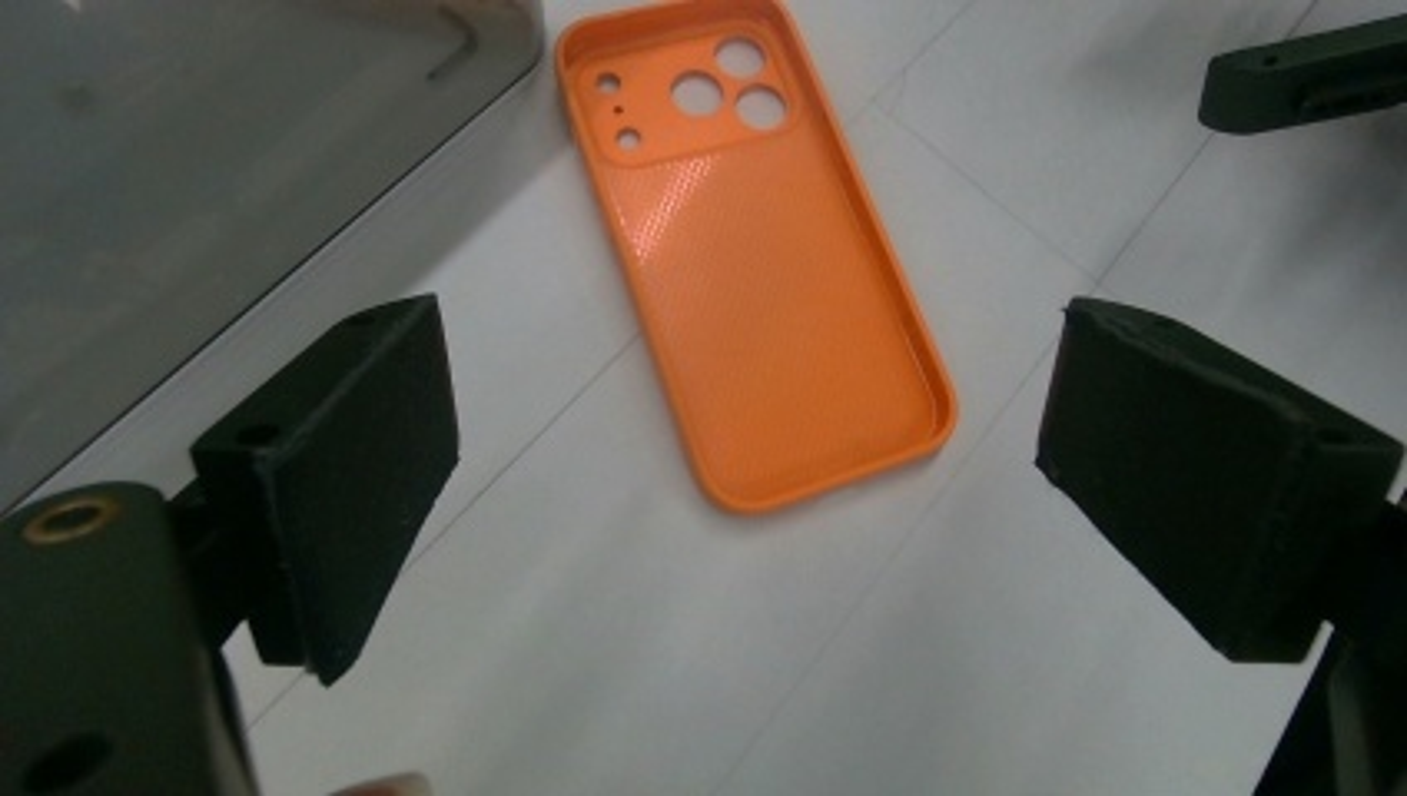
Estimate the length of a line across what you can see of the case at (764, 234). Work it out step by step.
Physical span ~ 7.7 cm
Endpoints: (628, 284), (868, 197)
Span in the image = sqrt((868 - 628)**2 + (284 - 197)**2) = 255 px
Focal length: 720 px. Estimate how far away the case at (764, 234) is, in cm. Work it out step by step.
Depth = focal length * physical span / span in the image = 720 * 7.7 / 255 = 21.7 cm
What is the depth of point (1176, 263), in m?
0.230
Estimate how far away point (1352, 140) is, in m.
0.253
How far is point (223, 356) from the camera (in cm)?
18.6
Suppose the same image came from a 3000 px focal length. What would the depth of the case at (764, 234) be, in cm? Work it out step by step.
Depth = focal length * physical span / span in the image = 3000 * 7.7 / 255 = 90.6 cm
